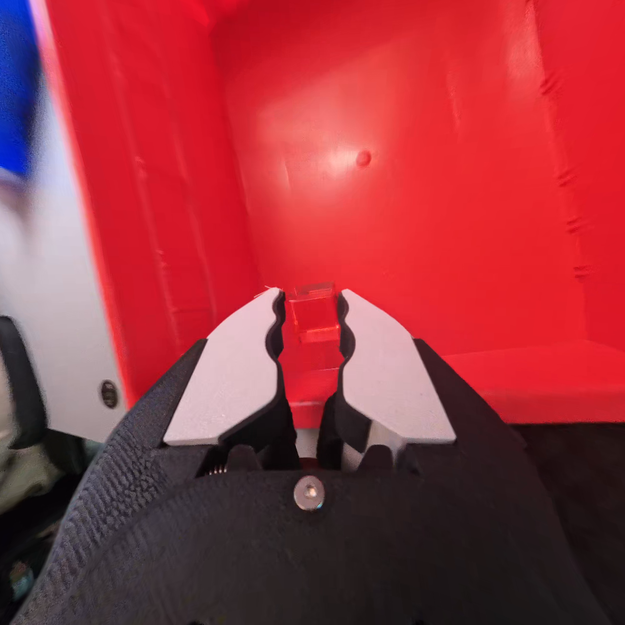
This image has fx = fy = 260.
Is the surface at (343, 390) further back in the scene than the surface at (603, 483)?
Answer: no
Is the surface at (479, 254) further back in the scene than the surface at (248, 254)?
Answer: no
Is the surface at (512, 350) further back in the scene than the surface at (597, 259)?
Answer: yes
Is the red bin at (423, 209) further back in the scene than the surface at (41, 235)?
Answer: no
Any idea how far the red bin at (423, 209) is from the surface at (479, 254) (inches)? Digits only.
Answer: 1.6
